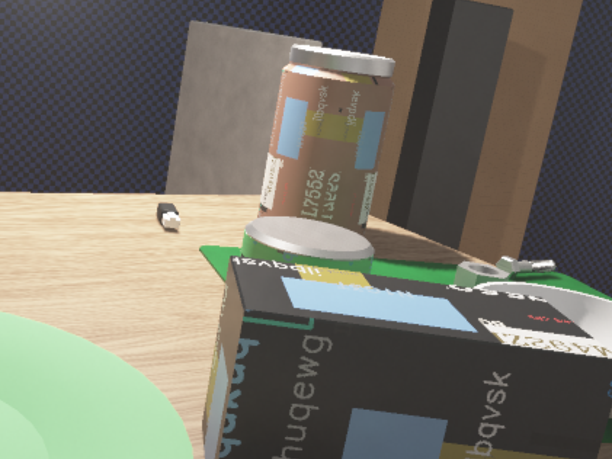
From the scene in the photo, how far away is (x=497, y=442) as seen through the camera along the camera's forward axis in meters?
0.30

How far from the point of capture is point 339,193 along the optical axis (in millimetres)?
652

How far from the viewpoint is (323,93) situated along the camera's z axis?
63.2 centimetres

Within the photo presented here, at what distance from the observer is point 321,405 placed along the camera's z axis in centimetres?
28.2

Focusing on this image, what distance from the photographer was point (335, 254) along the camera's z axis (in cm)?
51.3

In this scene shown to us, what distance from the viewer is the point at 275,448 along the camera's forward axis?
0.930ft

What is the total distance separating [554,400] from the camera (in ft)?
0.97

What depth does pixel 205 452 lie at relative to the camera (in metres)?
0.32

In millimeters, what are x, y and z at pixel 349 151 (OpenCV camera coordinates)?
(32, -60, 645)

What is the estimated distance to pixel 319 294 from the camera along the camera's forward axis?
300 millimetres
